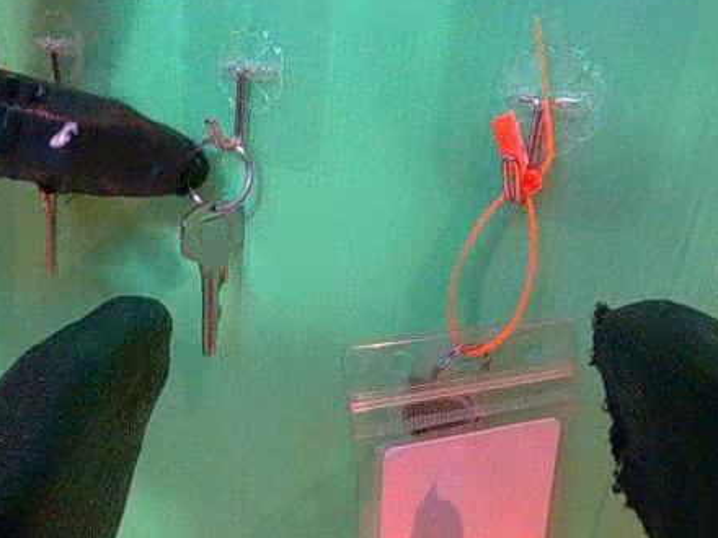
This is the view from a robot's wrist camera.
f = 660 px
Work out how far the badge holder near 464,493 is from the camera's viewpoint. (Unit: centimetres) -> 17.7 cm
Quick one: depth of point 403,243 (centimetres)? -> 19.0 cm
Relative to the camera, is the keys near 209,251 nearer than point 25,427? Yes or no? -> no
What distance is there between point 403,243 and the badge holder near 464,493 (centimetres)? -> 6.9 cm
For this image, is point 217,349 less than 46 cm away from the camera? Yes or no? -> yes
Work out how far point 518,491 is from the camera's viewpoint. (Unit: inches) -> 7.1 in
